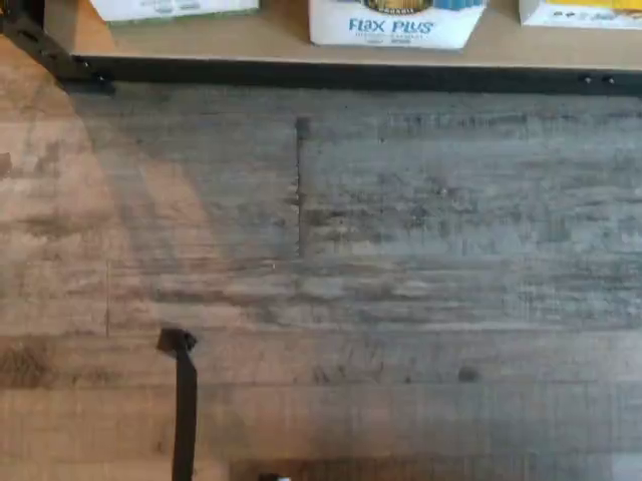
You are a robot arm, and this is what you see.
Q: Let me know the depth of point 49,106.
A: 571 mm
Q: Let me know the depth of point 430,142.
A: 573 mm
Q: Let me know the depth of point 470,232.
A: 569 mm
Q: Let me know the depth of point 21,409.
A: 559 mm
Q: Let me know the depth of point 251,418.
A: 560 mm
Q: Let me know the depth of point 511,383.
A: 563 mm
